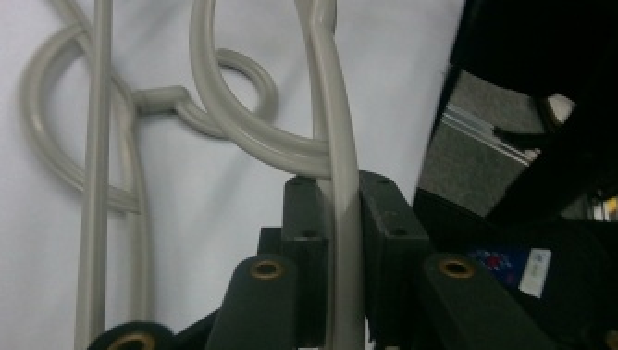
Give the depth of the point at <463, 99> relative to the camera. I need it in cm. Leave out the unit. 141.0
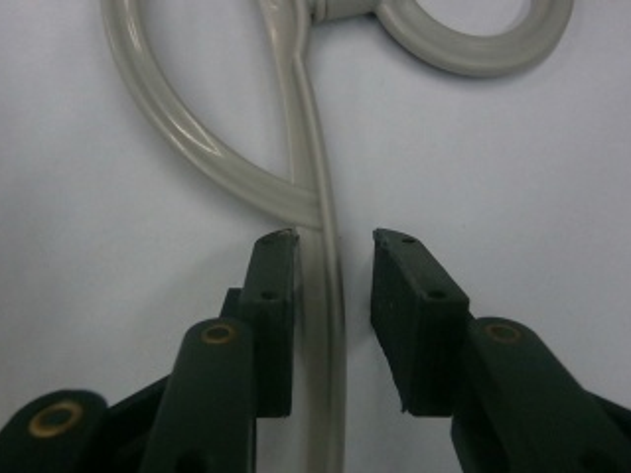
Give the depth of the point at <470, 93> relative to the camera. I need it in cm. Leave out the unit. 12.6
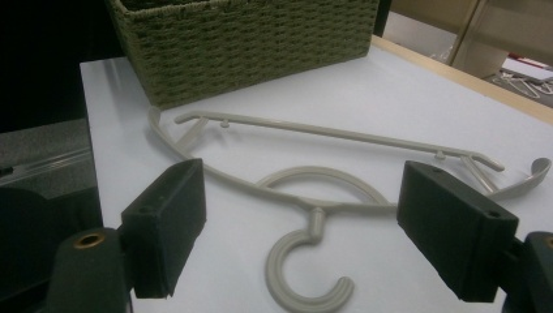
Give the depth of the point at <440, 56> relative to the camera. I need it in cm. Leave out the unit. 180.9
